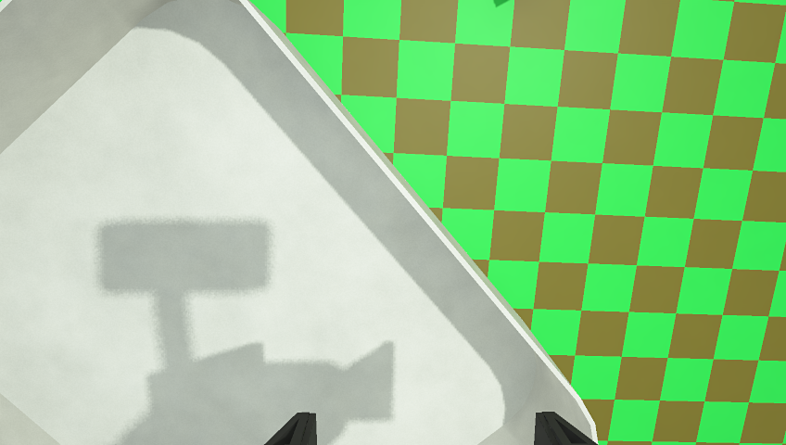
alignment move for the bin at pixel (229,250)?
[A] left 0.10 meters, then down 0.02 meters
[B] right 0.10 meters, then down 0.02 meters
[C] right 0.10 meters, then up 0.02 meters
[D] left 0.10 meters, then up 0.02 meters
D
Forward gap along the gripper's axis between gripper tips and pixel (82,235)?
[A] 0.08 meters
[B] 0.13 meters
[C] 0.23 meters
B
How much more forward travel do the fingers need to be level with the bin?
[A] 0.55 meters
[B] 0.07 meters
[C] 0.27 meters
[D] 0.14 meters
D
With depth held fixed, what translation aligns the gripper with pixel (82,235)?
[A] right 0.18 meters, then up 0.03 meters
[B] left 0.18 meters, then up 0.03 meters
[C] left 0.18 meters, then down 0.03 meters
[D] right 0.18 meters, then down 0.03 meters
B
